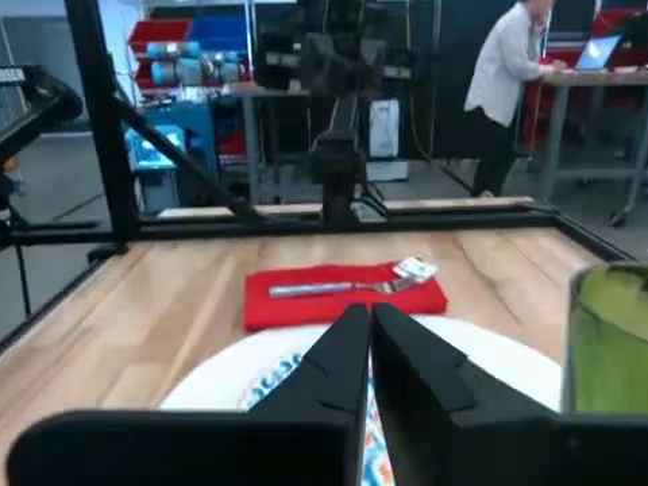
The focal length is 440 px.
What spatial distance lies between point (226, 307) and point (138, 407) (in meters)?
0.170

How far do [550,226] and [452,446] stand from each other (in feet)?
2.575

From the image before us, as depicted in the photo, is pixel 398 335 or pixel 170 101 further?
pixel 170 101

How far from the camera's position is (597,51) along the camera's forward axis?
9.226 ft

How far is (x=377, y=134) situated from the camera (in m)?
4.194

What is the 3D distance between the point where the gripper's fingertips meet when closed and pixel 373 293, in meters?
0.418

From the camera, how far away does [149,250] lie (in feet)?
2.290

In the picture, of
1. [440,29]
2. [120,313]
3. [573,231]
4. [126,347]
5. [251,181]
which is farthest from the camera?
[440,29]

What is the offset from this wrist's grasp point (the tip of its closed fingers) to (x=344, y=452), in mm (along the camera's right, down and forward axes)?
(-9, -3, -75)

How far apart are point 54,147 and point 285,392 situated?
20.987ft

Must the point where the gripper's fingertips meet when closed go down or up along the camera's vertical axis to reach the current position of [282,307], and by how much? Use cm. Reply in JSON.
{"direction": "down", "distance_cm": 5.4}

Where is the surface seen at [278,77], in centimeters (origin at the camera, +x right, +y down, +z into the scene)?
(-5.3, -19.2, 50.6)

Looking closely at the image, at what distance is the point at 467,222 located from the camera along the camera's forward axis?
2.447ft

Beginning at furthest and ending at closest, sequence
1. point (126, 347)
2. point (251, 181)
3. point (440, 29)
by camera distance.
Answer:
point (440, 29), point (251, 181), point (126, 347)

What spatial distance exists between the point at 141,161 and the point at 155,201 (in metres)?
0.302

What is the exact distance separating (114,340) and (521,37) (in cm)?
285.0

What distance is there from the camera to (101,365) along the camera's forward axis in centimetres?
41.8

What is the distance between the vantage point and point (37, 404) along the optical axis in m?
0.369

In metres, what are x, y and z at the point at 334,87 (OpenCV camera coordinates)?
(0.011, -0.173, 0.484)

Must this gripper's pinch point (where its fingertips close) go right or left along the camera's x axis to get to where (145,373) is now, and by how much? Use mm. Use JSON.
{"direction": "left", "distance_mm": 178}

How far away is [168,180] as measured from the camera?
8.440ft

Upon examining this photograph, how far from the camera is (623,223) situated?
2929 mm

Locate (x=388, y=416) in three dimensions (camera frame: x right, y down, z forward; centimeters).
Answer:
(1.3, 3.4, 8.6)

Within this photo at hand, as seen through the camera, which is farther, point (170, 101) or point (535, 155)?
point (535, 155)

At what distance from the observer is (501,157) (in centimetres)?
287.7

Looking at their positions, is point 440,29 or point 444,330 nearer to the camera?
point 444,330

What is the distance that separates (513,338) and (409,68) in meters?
0.332
